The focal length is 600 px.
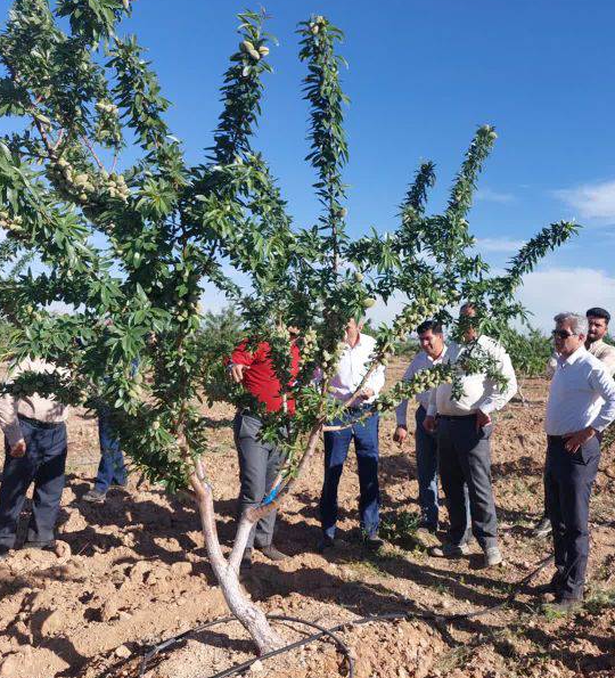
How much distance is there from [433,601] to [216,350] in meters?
2.87

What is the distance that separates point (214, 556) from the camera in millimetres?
3507

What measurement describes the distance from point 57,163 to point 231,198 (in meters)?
0.81

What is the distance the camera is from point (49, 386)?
122 inches

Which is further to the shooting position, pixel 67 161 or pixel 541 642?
pixel 541 642

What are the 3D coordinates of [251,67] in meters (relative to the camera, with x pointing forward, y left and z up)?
(2.62, 0.24, 1.18)

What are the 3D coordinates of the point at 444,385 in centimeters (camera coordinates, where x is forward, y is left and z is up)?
(511, -117, -40)

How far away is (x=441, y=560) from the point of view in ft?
17.8

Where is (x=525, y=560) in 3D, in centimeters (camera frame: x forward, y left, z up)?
(539, -197, -200)

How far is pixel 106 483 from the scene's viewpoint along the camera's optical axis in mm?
6400

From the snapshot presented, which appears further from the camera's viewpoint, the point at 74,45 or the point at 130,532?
the point at 130,532

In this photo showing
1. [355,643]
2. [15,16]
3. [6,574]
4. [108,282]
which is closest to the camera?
[108,282]

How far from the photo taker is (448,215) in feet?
10.6

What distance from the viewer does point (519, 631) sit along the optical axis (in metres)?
4.02

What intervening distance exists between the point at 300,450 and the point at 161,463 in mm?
752

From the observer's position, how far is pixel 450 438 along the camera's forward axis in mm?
5265

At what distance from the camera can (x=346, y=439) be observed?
5429mm

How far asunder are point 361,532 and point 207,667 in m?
2.48

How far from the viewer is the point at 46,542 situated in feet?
17.4

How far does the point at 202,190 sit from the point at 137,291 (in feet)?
1.81

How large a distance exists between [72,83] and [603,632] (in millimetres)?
4681

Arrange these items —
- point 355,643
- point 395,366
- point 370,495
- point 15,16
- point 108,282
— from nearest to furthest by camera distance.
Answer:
point 108,282 → point 15,16 → point 355,643 → point 370,495 → point 395,366

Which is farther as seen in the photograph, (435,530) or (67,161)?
(435,530)
